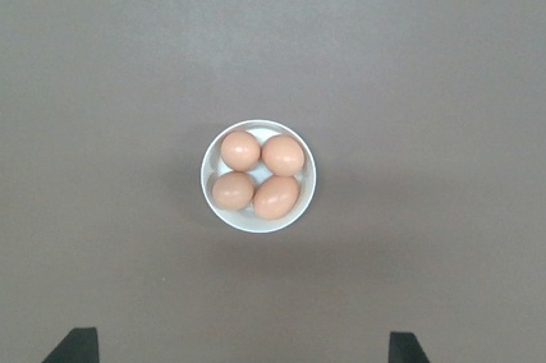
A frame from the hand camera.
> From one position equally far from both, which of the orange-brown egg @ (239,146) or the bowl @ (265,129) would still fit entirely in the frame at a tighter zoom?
the orange-brown egg
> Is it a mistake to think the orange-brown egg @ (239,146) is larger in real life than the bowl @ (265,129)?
yes
